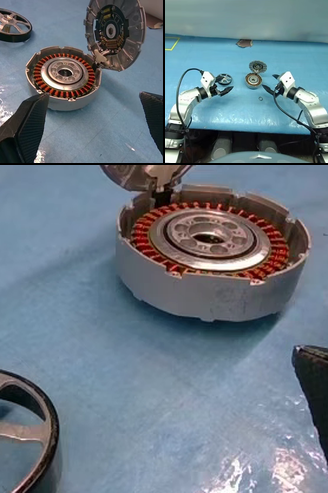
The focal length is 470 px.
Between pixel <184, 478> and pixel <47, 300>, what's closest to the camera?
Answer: pixel <184, 478>
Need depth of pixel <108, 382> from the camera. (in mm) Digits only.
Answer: 188
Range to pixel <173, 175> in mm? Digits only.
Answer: 245
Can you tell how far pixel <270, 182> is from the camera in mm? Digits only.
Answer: 343
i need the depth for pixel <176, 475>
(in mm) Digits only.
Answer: 164
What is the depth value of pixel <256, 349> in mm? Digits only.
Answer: 214
